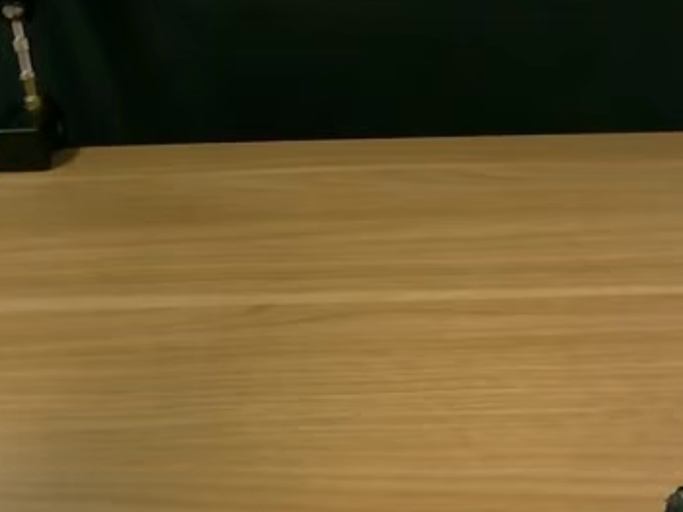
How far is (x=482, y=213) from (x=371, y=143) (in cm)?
14.0

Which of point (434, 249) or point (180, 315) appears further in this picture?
point (434, 249)

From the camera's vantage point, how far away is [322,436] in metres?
0.328

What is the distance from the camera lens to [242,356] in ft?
1.234

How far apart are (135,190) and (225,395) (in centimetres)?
24.1

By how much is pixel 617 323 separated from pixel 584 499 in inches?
5.02

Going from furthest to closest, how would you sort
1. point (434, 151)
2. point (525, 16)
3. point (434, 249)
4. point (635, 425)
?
point (525, 16), point (434, 151), point (434, 249), point (635, 425)

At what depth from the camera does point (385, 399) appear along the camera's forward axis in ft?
1.145

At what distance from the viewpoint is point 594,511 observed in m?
0.295

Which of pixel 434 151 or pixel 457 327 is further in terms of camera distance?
pixel 434 151

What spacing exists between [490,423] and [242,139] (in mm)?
464

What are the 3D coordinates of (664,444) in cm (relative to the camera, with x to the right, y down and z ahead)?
(13.5, 7.9, 32.7)

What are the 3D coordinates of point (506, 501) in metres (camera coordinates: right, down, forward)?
(0.063, 0.095, 0.298)

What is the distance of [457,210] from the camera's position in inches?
20.17

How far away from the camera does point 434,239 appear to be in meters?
0.480

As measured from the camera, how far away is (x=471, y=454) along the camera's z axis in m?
0.320

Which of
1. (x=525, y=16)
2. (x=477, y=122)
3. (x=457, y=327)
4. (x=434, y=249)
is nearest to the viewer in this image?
(x=457, y=327)

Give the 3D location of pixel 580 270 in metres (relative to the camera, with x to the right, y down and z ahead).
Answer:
(0.137, 0.008, 0.447)

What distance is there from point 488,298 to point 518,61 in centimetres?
34.8

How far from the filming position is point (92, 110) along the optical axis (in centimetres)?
71.5

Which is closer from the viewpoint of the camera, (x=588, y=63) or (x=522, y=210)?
(x=522, y=210)

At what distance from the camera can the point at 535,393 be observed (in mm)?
353

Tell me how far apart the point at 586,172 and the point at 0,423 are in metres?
0.428
